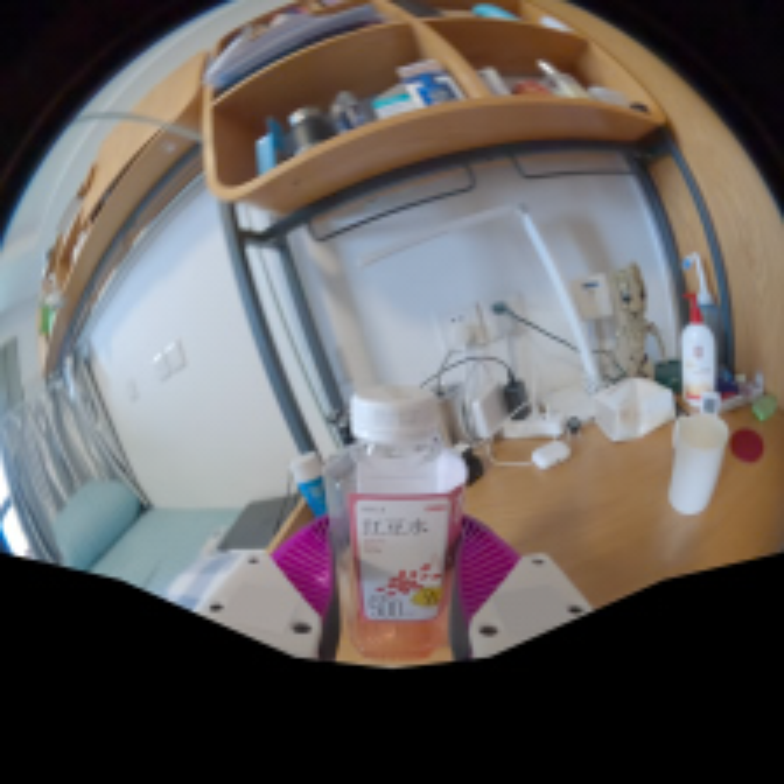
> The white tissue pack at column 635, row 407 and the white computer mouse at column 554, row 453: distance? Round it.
6in
